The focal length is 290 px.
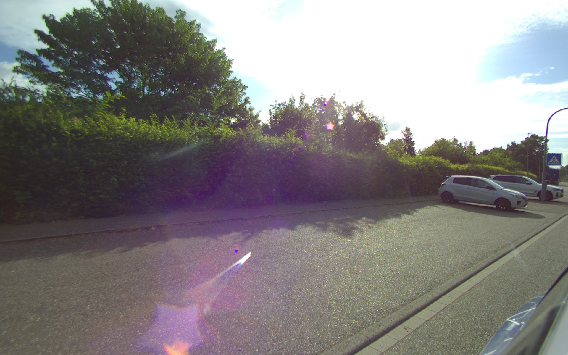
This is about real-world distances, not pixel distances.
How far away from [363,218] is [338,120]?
11.9 m

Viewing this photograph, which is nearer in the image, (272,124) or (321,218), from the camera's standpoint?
(321,218)

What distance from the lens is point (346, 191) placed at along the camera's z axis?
13.6m

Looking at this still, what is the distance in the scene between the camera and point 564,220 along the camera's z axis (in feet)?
36.7

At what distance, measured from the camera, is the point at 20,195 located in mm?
6295

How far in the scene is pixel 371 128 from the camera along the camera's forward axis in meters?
18.9

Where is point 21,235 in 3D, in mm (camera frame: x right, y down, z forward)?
(-4647, 1065, 5267)

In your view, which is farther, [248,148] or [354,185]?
[354,185]

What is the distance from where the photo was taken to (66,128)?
679cm

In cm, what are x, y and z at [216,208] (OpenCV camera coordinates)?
(-200, 104, 927)

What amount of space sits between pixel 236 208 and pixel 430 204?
959 cm

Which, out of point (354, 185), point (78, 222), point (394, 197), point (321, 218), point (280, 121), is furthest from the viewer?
point (280, 121)

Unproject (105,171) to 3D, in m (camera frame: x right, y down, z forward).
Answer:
(-4.23, -0.05, 7.13)

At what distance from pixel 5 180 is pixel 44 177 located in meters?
0.63

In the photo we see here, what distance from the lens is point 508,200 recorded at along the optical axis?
13.9 metres

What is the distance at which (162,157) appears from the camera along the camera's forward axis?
8.17 meters

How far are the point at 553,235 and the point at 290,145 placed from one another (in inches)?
339

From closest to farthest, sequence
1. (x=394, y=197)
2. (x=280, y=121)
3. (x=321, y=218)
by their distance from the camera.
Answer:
(x=321, y=218)
(x=394, y=197)
(x=280, y=121)

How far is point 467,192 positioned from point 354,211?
8301 millimetres

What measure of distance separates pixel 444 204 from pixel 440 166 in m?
7.17

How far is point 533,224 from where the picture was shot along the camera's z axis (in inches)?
387

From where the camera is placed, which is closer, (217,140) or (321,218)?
(321,218)

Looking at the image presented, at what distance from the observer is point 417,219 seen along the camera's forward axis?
9448 millimetres
